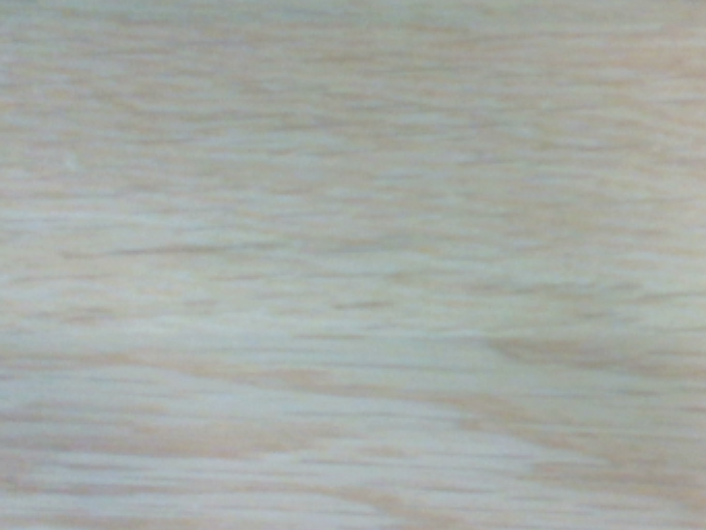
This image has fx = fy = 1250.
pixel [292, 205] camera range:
188 millimetres.
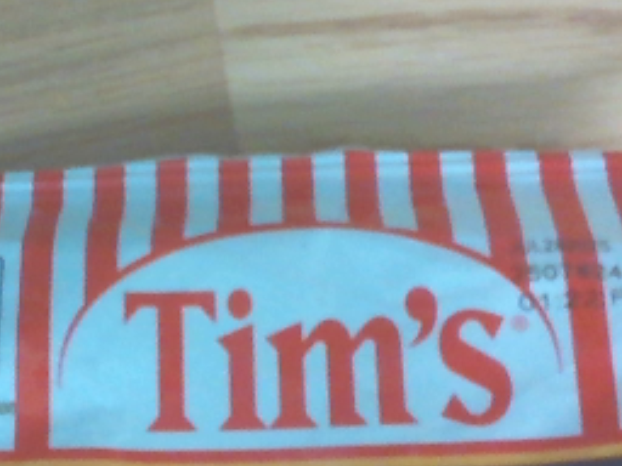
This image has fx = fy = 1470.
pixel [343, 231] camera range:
169 millimetres.
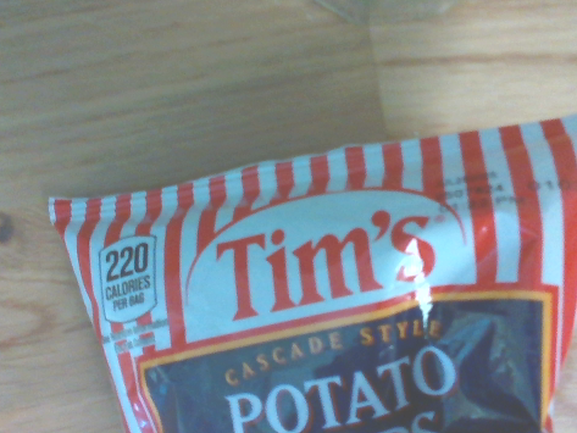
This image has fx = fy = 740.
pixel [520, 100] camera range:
195 millimetres.
